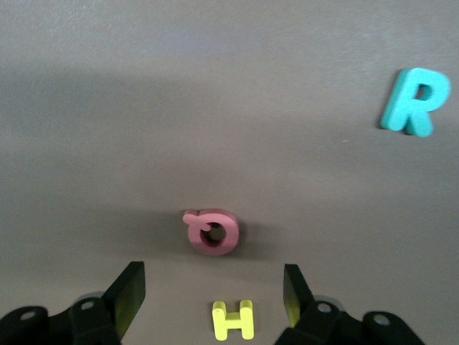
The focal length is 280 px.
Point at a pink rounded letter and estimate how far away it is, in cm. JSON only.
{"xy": [198, 221], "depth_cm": 17.7}
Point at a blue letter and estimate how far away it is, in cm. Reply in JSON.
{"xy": [407, 109], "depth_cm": 15.0}
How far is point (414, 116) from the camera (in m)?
0.151
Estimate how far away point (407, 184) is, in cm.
17.3
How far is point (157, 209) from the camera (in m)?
0.182
